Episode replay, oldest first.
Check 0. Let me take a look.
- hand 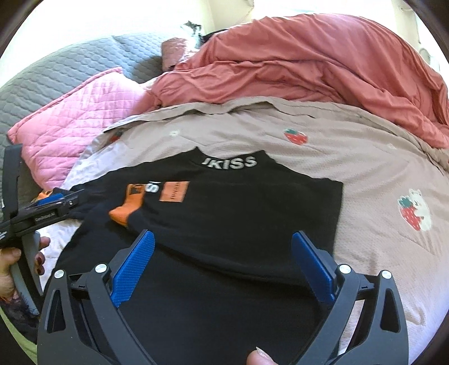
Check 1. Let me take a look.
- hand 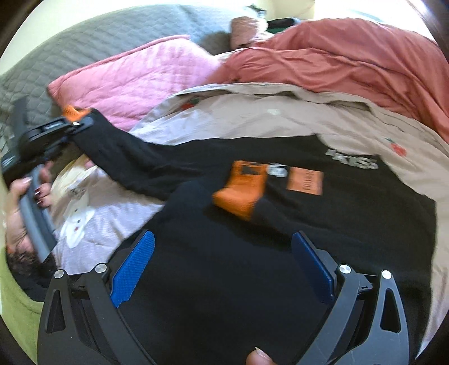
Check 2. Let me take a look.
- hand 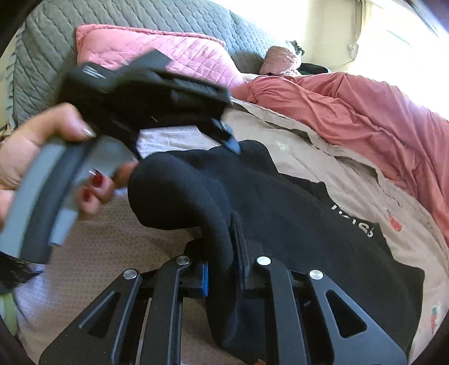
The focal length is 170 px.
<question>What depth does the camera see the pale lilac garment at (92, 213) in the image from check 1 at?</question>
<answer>24.9 cm</answer>
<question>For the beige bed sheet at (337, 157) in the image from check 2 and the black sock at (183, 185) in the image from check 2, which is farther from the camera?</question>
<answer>the beige bed sheet</answer>
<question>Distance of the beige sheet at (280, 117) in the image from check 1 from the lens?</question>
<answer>35.3 cm</answer>
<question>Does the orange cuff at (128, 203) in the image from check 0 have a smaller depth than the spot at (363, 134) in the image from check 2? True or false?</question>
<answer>true</answer>
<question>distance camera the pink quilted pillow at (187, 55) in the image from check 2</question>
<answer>50.4 cm</answer>
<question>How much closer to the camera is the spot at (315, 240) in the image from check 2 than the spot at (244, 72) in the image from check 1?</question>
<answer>39.8 cm</answer>
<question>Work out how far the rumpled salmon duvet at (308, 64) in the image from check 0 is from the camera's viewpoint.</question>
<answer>38.4 cm</answer>
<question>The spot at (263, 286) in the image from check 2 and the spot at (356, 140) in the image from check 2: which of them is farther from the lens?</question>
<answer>the spot at (356, 140) in the image from check 2</answer>
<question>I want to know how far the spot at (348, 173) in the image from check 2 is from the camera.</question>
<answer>32.9 cm</answer>
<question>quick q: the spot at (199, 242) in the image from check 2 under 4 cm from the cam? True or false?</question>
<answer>false</answer>
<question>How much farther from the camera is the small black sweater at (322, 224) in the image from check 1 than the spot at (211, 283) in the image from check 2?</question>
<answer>9.0 cm</answer>
